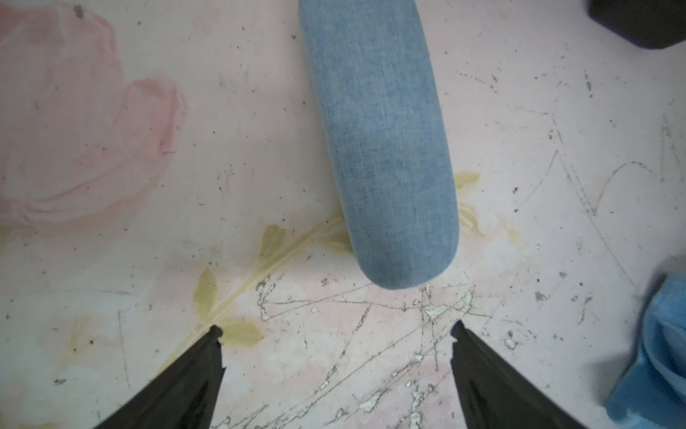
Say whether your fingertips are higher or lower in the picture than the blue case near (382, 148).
Lower.
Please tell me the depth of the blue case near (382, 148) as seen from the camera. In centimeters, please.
About 11.3 cm.
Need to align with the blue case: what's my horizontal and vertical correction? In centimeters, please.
2.0 cm to the right, then 6.1 cm up.
